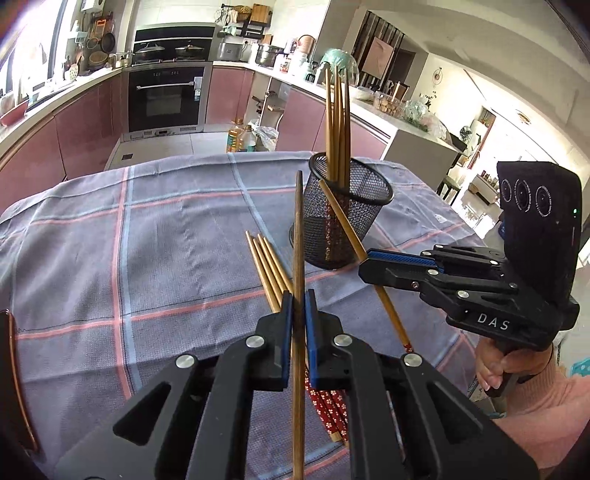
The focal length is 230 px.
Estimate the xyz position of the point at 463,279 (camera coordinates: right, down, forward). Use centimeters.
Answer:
(10.2, 2.5, 11.0)

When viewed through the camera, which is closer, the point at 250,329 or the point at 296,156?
the point at 250,329

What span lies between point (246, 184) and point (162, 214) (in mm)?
129

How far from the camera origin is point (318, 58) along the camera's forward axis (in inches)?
54.46

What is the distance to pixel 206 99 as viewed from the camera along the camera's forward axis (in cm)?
183.1

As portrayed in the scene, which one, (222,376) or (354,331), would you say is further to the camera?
(354,331)

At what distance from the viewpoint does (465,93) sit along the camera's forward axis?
11.961ft

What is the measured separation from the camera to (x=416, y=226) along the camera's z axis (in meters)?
0.363

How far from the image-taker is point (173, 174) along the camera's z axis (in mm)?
282

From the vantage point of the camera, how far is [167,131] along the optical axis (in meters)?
1.869

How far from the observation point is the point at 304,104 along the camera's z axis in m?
1.096

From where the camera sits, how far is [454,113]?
4.044 m

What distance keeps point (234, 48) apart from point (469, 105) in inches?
237.90

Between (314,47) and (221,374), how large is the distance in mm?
1982

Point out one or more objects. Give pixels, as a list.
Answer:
- mesh cup [363,215]

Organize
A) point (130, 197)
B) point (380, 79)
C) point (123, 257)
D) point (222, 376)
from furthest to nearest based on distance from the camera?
point (380, 79), point (130, 197), point (123, 257), point (222, 376)

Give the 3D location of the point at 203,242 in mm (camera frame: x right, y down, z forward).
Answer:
(-99, 4, 226)

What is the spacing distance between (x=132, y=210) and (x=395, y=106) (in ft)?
3.541
